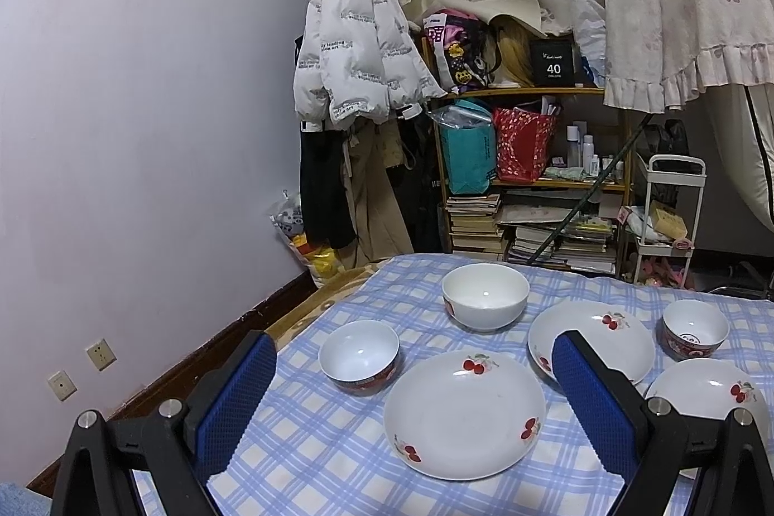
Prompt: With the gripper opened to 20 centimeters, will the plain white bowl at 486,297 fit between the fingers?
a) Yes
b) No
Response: a)

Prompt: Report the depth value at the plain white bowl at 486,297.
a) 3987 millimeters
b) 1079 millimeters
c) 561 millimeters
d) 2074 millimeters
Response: c)

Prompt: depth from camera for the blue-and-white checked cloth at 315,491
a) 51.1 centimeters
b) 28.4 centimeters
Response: b)

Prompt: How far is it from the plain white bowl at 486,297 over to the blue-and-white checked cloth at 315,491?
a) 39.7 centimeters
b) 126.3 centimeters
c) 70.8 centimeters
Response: a)

